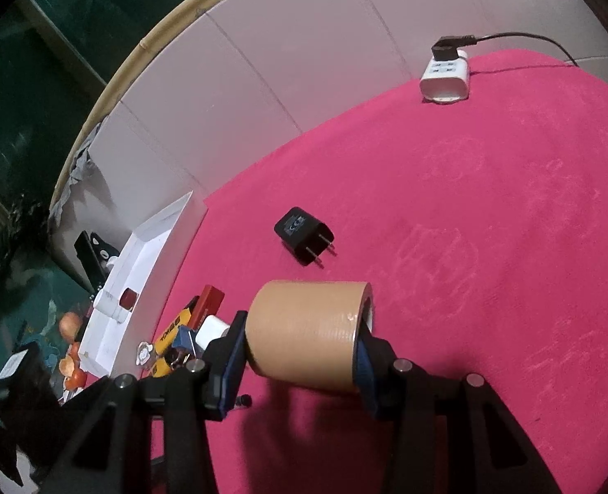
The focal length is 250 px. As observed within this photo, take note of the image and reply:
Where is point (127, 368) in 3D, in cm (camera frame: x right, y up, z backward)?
(-19.6, -13.5, -20.7)

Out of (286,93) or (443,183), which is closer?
(443,183)

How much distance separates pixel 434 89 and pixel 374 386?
285 millimetres

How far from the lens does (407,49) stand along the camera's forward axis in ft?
0.842

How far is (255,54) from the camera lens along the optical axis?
26.7 centimetres

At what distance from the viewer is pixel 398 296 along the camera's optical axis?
0.434ft

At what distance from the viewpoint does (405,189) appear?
17.7 cm

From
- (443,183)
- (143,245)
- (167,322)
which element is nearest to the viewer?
(443,183)

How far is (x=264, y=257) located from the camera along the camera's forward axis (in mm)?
222

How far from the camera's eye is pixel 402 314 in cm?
12.5

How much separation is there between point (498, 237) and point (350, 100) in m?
0.294

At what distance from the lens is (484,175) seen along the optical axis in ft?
0.457

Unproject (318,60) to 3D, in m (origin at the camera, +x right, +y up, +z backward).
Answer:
(0.021, 0.255, -0.277)

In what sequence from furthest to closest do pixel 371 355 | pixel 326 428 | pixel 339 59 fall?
pixel 339 59 → pixel 326 428 → pixel 371 355

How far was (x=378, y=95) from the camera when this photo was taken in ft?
1.015

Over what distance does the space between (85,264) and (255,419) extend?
57.6 centimetres

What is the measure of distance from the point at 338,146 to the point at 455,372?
25.4cm

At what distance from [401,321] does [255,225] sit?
0.187 m

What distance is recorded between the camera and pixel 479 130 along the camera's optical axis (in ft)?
0.535

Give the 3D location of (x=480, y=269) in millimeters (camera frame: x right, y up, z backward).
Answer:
(94, -11, -111)

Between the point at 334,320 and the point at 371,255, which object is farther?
the point at 371,255

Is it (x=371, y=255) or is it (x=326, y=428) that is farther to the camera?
(x=371, y=255)

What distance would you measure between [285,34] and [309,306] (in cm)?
34.3
